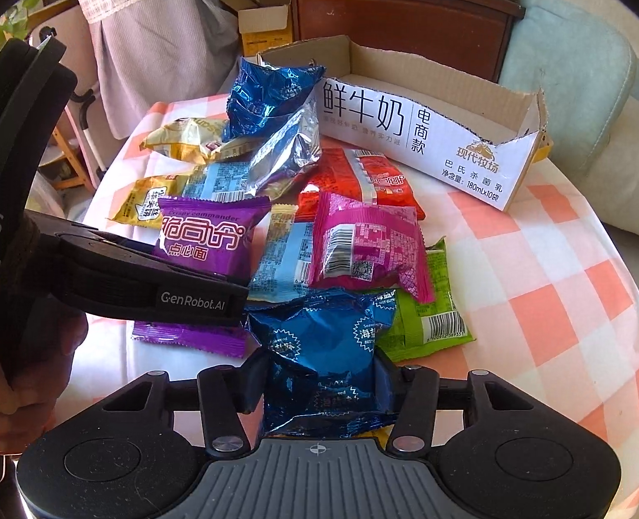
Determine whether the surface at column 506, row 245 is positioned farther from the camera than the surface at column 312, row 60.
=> No.
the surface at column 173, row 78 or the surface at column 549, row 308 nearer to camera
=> The surface at column 549, row 308.
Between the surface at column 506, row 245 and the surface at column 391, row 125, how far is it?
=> About 0.142 m.
